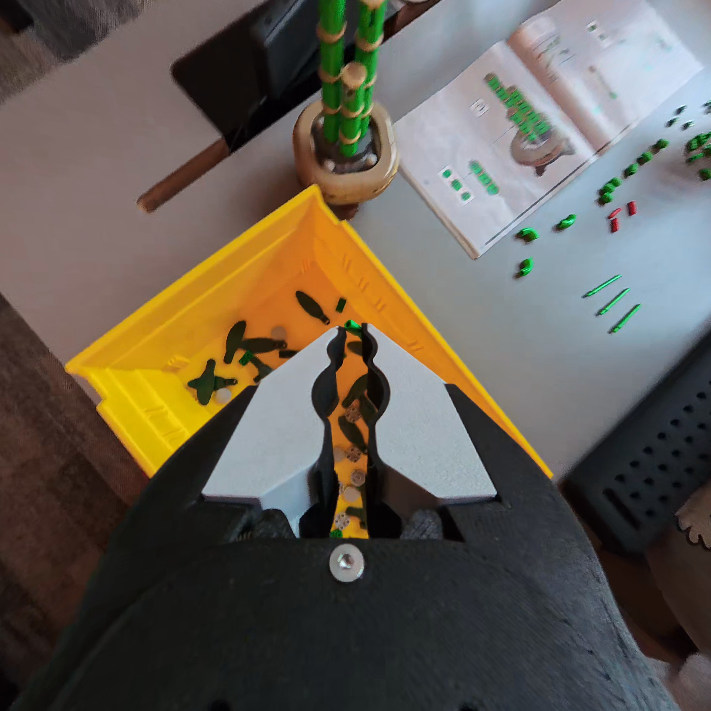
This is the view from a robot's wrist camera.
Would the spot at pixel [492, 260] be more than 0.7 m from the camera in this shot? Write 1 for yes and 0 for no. 0
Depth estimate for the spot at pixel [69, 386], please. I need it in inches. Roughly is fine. 38 in
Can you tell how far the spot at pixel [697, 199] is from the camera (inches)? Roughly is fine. 14 in
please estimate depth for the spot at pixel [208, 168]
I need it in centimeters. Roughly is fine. 33 cm
